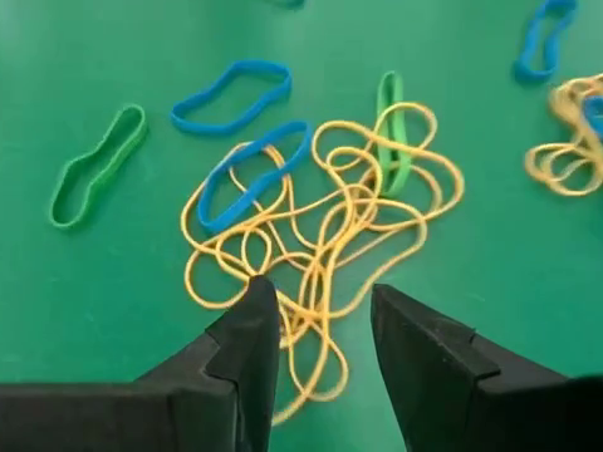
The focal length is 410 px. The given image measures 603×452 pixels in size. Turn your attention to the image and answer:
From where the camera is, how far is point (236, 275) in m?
0.189

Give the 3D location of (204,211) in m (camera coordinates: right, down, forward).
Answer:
(-0.048, -0.007, 0.201)

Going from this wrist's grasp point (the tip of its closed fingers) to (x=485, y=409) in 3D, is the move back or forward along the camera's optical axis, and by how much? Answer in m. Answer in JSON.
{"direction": "back", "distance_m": 0.046}

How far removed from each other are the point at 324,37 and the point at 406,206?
0.129 m

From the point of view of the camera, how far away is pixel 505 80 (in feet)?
0.824

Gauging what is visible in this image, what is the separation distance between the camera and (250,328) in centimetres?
7.8

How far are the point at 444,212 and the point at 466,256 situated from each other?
2.5 cm

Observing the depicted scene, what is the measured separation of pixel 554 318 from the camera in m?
0.190

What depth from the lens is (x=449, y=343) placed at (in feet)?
0.242

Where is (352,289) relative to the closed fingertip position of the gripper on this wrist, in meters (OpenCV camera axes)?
(0.016, 0.011, 0.082)

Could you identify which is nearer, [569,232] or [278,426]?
[278,426]

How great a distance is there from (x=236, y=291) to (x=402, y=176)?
0.101 m

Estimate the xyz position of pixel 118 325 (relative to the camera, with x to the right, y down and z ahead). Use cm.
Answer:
(-8.2, 4.5, 18.0)

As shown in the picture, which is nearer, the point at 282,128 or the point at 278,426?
the point at 278,426

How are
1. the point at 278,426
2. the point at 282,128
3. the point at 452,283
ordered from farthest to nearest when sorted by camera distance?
the point at 282,128
the point at 452,283
the point at 278,426

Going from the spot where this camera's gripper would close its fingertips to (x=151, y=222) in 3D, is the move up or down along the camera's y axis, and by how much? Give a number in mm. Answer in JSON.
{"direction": "up", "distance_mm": 21}

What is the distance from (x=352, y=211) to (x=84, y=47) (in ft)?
0.647

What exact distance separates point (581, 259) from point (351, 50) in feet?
0.570

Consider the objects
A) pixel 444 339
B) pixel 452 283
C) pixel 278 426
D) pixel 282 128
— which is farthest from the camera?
pixel 282 128

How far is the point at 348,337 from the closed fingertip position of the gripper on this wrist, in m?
0.080

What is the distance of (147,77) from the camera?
0.241m

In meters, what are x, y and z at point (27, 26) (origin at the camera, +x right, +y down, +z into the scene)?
(-0.177, -0.128, 0.256)

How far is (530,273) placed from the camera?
19.9 cm

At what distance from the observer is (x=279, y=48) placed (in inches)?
10.05

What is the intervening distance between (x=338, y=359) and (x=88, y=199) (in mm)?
145

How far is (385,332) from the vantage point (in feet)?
0.339
